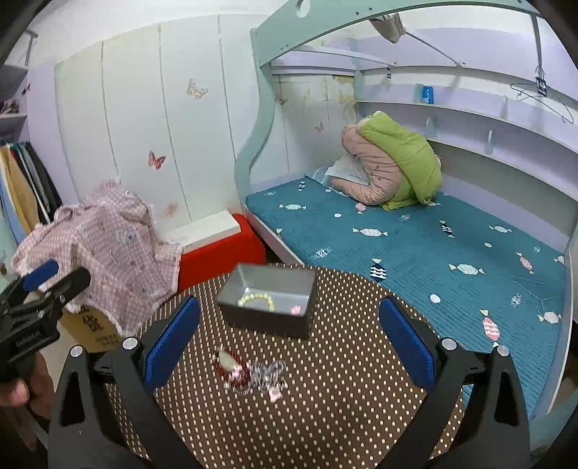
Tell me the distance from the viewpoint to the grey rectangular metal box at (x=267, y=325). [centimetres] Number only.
31.9
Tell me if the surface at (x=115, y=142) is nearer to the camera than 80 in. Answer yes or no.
yes
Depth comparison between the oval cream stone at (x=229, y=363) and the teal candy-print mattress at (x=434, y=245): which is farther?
teal candy-print mattress
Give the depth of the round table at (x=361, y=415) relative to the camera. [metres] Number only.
0.202
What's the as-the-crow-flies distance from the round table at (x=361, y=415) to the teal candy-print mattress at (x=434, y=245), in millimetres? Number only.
912
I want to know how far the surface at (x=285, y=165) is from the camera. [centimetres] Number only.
164.0
